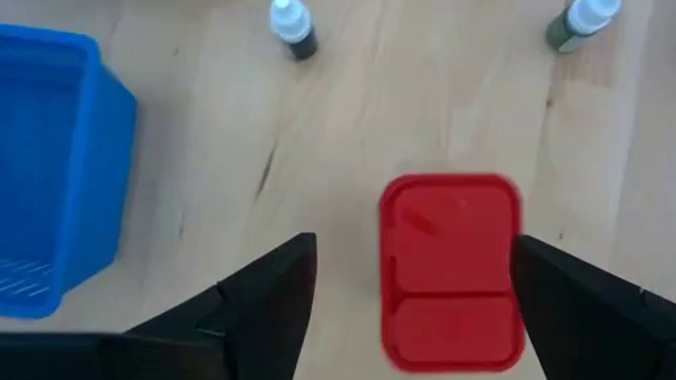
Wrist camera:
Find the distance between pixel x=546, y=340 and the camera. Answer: Its depth is about 0.085 m.
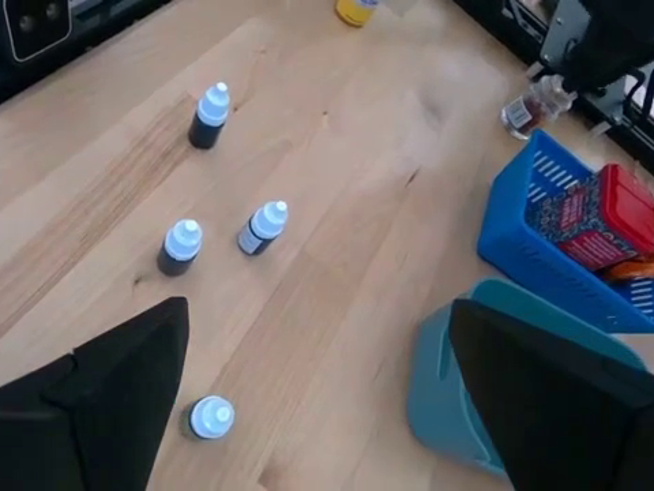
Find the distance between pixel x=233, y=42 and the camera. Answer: Its depth is about 0.337 m.
